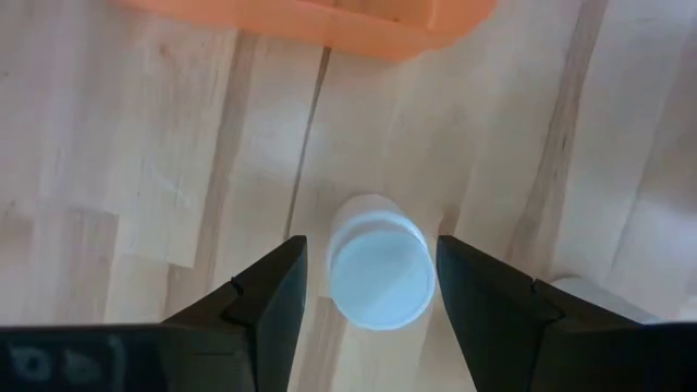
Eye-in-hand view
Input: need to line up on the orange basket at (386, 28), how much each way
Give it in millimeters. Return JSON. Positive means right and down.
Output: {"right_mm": 3, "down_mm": -66}
